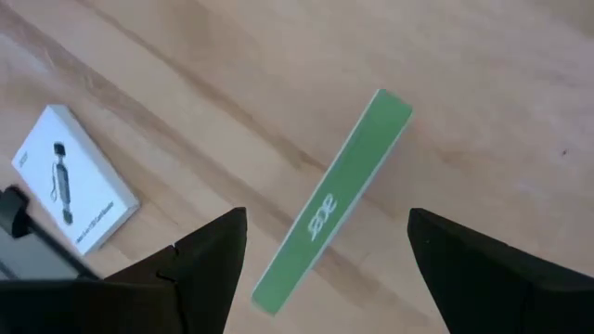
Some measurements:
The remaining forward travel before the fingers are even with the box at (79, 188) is 14 centimeters.
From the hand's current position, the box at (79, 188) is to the left.
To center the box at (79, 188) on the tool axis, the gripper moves 20 centimeters left and 5 centimeters down.
